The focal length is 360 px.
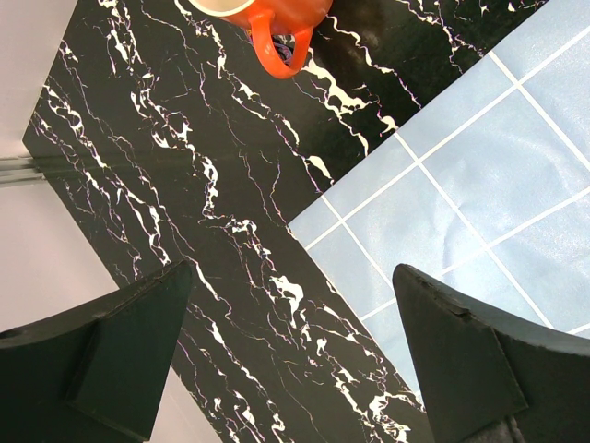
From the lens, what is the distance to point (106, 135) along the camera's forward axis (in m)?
0.44

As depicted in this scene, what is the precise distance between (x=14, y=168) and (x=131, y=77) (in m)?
0.29

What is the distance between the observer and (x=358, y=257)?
32.0 cm

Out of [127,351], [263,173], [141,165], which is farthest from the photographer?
[141,165]

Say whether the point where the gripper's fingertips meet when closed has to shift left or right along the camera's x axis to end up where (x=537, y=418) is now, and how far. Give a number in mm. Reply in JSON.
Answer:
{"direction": "right", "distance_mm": 46}

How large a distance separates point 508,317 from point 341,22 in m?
0.27

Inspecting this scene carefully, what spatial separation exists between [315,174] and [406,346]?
173 mm

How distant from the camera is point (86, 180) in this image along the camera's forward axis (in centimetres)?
48.0

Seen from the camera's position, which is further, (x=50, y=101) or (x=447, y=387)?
(x=50, y=101)

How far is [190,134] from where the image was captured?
379 millimetres

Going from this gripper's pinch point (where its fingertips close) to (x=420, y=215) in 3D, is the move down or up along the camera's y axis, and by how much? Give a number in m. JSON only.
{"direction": "up", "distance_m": 0.027}

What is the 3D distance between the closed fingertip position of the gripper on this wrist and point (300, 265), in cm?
20.3

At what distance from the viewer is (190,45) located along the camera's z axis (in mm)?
354

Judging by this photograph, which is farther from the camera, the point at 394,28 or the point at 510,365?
the point at 394,28

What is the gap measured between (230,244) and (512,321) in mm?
325

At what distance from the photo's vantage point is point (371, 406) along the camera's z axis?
350mm

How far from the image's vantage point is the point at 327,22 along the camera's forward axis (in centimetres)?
28.8

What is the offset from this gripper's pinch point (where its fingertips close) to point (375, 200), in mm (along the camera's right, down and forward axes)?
(68, -40, 152)

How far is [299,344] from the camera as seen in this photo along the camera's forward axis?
0.38m

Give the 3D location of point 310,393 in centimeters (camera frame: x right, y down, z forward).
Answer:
(1.5, 18.0, 38.3)

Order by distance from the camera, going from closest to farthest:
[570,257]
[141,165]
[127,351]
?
[127,351]
[570,257]
[141,165]

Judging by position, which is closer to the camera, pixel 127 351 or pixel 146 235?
pixel 127 351

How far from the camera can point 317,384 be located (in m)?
0.38

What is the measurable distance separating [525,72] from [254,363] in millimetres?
370

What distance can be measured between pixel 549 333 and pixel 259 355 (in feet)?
1.19

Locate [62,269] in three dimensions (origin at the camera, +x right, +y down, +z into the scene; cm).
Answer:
(-34.0, 6.5, 51.8)

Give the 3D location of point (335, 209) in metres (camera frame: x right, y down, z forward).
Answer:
(0.034, -0.013, 0.320)
